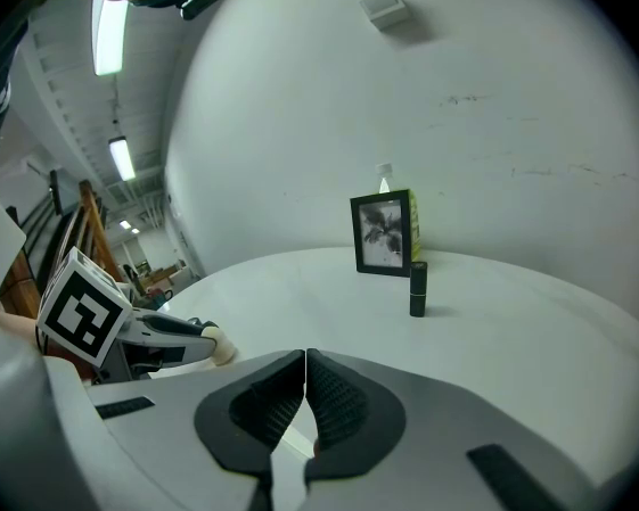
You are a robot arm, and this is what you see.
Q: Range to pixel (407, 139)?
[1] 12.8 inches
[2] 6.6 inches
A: [1]
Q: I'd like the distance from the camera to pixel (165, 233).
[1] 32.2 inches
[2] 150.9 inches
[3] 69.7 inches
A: [2]
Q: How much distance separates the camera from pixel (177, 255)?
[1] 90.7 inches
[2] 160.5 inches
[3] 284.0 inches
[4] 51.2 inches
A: [2]
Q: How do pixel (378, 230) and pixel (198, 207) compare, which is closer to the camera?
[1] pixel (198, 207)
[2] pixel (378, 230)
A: [2]
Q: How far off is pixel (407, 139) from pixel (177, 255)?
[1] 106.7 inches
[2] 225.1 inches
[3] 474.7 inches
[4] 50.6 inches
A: [2]
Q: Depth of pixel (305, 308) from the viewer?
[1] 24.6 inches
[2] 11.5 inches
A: [2]
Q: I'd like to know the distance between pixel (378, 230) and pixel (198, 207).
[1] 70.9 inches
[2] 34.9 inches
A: [1]
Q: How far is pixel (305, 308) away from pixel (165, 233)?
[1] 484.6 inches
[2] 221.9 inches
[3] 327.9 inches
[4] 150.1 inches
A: [2]
